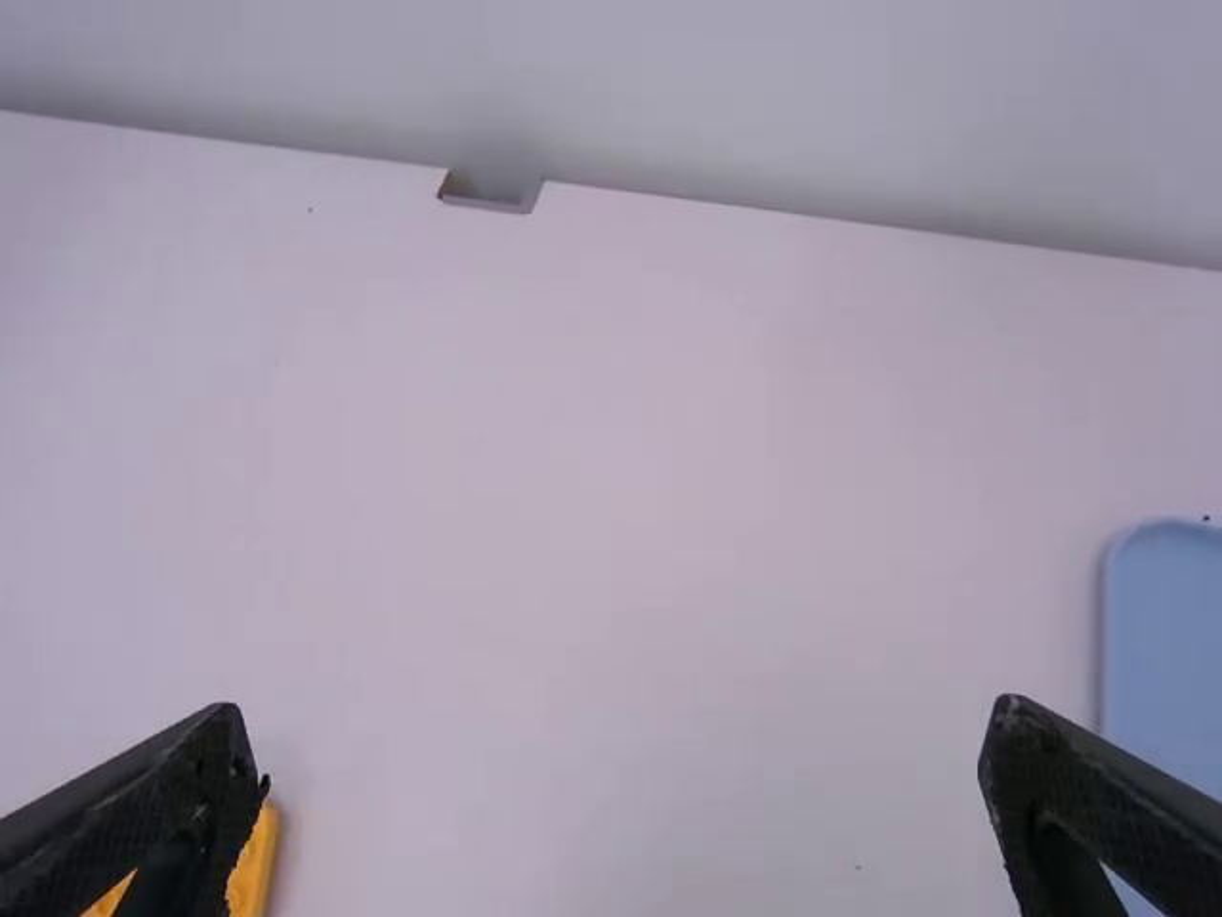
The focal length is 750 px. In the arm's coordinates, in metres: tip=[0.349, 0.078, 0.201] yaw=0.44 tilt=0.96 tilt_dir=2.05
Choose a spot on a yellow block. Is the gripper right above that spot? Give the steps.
Yellow block: at (252, 874)
Spot straight below the gripper: (652, 838)
Offset right in the image: about -0.154 m
Offset up in the image: about -0.013 m
Image right, in the arm's axes = (cos(yaw), sin(yaw)) = (cos(0.44), sin(0.44)) = (0.905, 0.426)
Image up, in the arm's axes = (-sin(yaw), cos(yaw)) = (-0.426, 0.905)
Move = offset right * image right + offset up * image up = -0.154 * (0.905, 0.426) + (-0.013) * (-0.426, 0.905) = (-0.134, -0.077) m
New position = tip + move = (0.349, 0.078) + (-0.134, -0.077) = (0.215, 0.001) m
Distance to move = sqrt((-0.134)^2 + (-0.077)^2) = 0.155 m
Lined up (within 0.02 m)? 0.155 >= 0.02, so no
